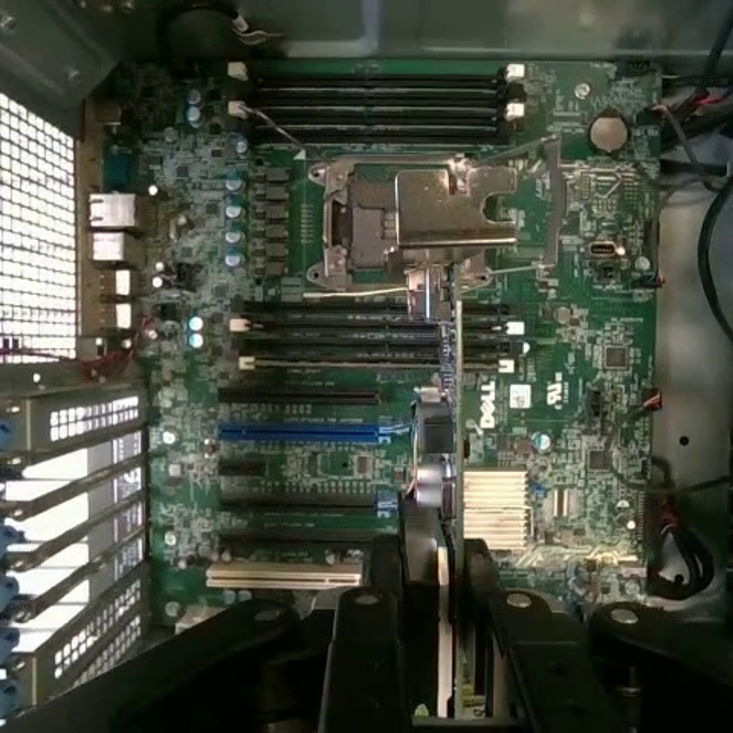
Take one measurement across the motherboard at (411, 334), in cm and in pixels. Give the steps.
True size ≈ 28.7 cm
Edge pixels: (139, 345), (653, 325)
Apparent size = √((653 - 139)² + (345 - 325)²) = 514 px
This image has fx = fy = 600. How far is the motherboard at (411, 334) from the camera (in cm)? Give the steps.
Depth = focal length × true size / apparent size = 600 × 28.7 / 514 = 33.5 cm
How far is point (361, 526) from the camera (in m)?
0.339
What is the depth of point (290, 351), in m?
0.334
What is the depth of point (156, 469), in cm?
34.3
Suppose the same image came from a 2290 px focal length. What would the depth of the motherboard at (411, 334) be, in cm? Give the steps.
Depth = focal length × true size / apparent size = 2290 × 28.7 / 514 = 127.9 cm
